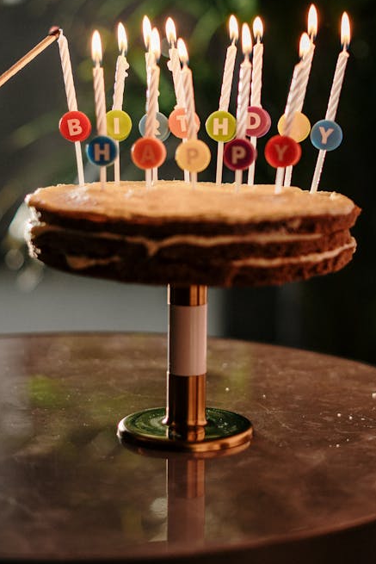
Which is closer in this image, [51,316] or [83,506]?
[83,506]

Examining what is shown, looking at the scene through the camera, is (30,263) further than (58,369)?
Yes

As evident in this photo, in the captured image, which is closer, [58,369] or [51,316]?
[58,369]

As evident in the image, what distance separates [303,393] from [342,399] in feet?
0.15

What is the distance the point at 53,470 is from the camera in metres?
0.91

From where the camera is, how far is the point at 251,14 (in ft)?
6.98

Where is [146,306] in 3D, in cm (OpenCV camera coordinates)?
(-17, 10, 454)

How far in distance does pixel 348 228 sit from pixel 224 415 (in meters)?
0.22

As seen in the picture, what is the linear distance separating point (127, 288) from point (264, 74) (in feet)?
9.17

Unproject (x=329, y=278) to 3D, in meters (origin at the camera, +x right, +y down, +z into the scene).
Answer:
(0.29, -0.01, 2.23)

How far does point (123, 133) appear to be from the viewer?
105cm

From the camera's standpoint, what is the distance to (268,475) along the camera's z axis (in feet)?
2.96

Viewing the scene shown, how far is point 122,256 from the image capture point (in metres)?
0.89

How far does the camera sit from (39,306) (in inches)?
172

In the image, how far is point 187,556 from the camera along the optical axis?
0.74 meters

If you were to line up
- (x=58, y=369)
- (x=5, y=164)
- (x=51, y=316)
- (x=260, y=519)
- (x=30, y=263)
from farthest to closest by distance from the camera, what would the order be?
(x=5, y=164)
(x=51, y=316)
(x=30, y=263)
(x=58, y=369)
(x=260, y=519)

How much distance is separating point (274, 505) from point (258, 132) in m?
0.39

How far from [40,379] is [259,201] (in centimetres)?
36

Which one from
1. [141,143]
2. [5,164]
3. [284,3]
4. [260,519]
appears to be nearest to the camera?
[260,519]

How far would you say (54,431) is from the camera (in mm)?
1017

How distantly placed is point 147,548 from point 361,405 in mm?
411

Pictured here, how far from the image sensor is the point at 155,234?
88 centimetres

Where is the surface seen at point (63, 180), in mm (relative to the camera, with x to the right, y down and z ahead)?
(-238, -194, 2065)
